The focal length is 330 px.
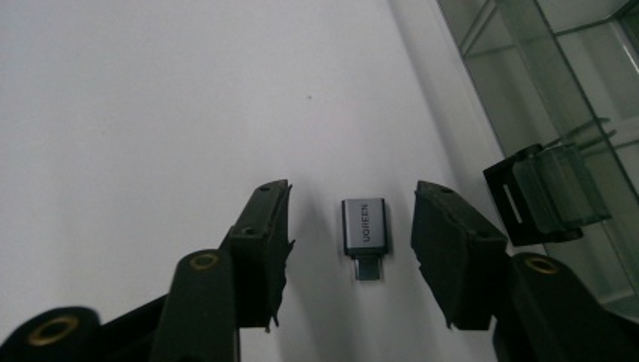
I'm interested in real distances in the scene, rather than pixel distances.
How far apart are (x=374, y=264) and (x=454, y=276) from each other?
4.0 cm

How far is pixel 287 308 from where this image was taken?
108 millimetres

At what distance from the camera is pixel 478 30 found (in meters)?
0.11

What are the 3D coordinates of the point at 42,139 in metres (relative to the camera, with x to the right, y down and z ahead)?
(-0.107, -0.016, 0.126)

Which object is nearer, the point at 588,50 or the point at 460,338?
the point at 460,338

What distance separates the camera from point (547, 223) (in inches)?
3.50

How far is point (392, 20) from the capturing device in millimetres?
133

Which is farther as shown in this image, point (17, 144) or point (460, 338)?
point (17, 144)

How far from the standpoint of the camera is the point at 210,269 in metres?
0.06

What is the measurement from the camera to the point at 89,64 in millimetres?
133

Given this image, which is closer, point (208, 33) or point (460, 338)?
point (460, 338)

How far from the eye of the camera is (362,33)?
13.2cm

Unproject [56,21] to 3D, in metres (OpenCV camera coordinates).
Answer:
(-0.112, -0.068, 0.139)

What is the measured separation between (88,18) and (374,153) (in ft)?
0.44

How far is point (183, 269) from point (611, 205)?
0.316 ft

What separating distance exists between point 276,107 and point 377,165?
0.145ft

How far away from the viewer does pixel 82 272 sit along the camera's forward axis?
0.11m

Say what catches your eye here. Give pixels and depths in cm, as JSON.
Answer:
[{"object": "small grey USB adapter", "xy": [365, 231], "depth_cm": 10.6}]
